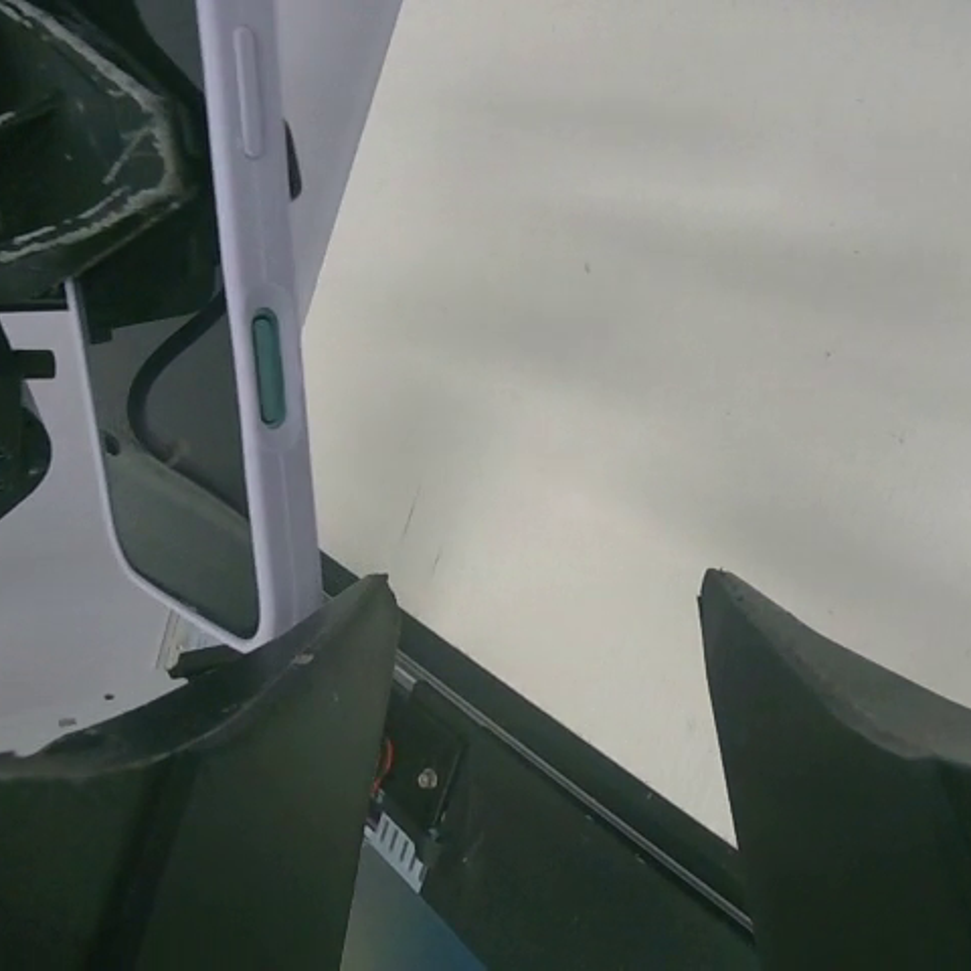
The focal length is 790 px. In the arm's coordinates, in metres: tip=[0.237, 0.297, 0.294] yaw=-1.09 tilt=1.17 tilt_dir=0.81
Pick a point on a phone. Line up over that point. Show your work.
Phone: at (195, 403)
Going straight down, the gripper lands at: (919, 613)
Offset right in the picture ≈ -0.043 m
Offset up in the picture ≈ 0.032 m
Picture right, in the arm's axes = (cos(yaw), sin(yaw)) = (cos(-1.09), sin(-1.09)) = (0.462, -0.887)
Picture up, in the arm's axes = (-sin(yaw), cos(yaw)) = (0.887, 0.462)
Move = offset right * picture right + offset up * picture up = -0.043 * (0.462, -0.887) + 0.032 * (0.887, 0.462) = (0.009, 0.053) m
New position = tip + move = (0.237, 0.297) + (0.009, 0.053) = (0.246, 0.350) m
Length of the move = sqrt(0.009^2 + 0.053^2) = 0.054 m
Lined up before the move (within 0.02 m)? 0.054 >= 0.02, so no
